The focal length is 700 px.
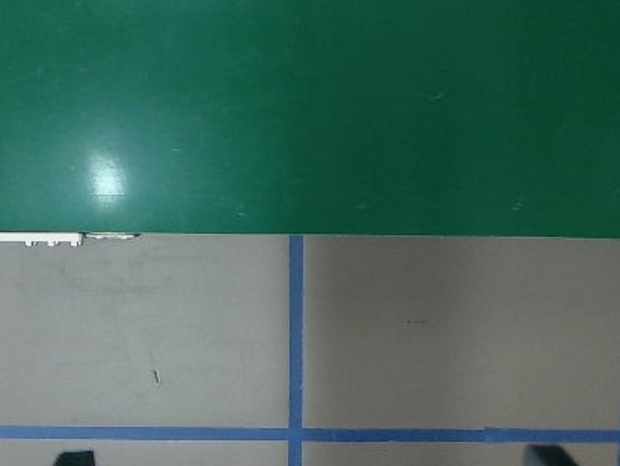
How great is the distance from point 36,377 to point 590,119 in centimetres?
41.9

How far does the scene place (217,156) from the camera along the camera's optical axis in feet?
1.385

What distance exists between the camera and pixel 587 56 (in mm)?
423

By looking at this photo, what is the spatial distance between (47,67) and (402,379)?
327 millimetres

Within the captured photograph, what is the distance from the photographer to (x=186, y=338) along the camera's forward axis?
511 mm

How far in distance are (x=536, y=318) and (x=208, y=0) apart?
0.319 meters

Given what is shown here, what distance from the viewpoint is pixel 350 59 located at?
0.416 m

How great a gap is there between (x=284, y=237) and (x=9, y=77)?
212 mm

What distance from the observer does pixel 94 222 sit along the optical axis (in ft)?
1.394

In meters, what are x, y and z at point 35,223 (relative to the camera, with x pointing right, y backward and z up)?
(-0.171, -0.424, 0.005)

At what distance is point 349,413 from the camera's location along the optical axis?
20.70 inches

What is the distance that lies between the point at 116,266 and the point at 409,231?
0.213 meters

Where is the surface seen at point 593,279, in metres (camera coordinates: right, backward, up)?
(0.201, -0.516, -0.033)

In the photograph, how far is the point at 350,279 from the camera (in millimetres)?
509

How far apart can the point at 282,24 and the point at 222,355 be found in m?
0.243

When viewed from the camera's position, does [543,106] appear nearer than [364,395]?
Yes

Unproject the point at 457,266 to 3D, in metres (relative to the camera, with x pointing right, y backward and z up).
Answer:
(0.105, -0.510, -0.023)

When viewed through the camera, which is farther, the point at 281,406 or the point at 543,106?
the point at 281,406

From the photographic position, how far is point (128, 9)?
0.404m

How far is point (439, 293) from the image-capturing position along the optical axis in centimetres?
51.3

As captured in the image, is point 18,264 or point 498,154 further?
point 18,264
